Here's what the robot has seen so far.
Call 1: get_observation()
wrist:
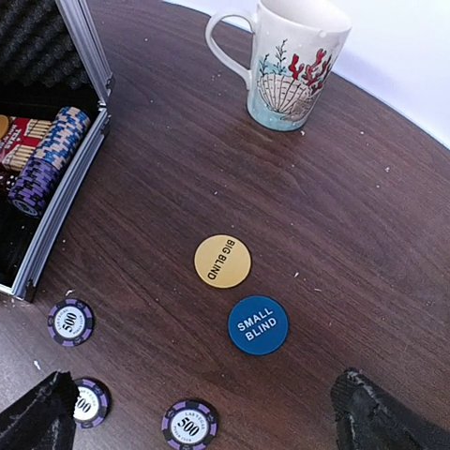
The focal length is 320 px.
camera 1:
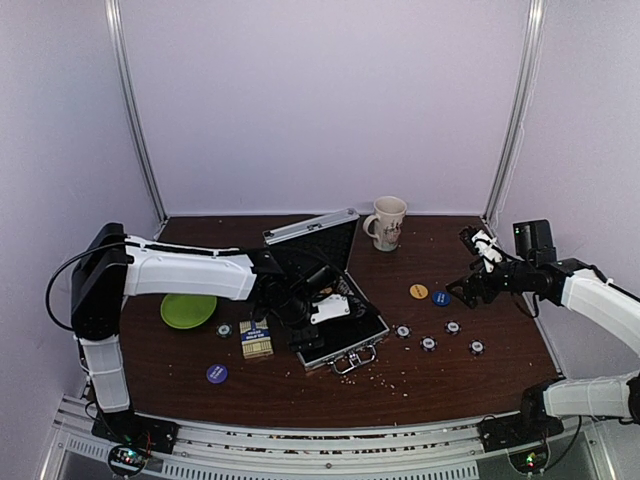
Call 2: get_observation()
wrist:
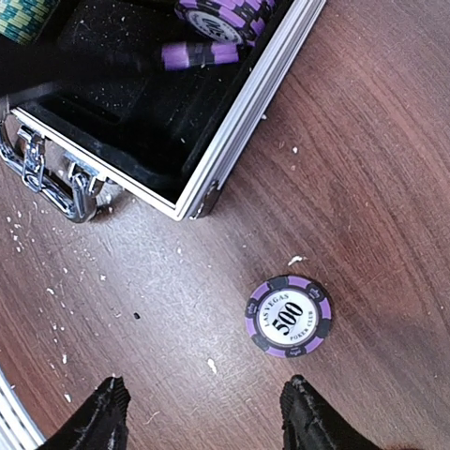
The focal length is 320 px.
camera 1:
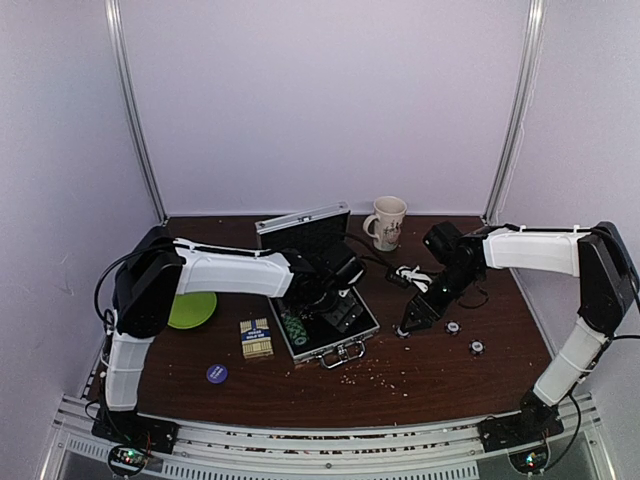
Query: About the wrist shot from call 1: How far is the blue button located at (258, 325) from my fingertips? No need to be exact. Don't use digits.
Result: sixteen centimetres
